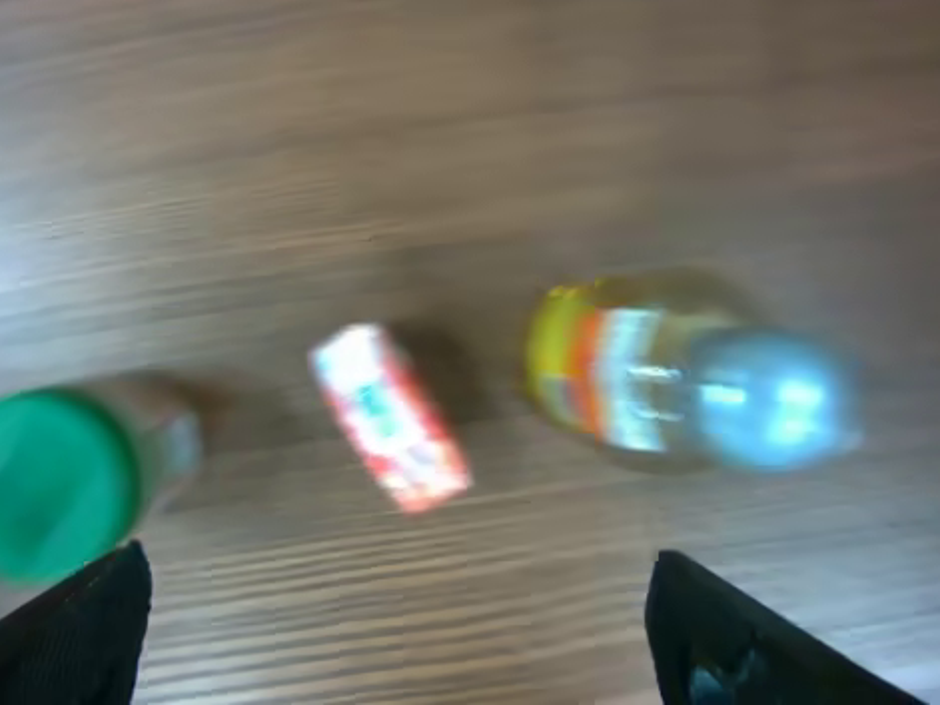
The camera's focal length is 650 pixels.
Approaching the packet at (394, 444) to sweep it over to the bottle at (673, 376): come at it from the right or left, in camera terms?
left
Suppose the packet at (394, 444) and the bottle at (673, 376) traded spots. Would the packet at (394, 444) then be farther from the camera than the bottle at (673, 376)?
no
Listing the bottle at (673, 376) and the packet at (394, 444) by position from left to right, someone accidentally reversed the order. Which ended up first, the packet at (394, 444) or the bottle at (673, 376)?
the bottle
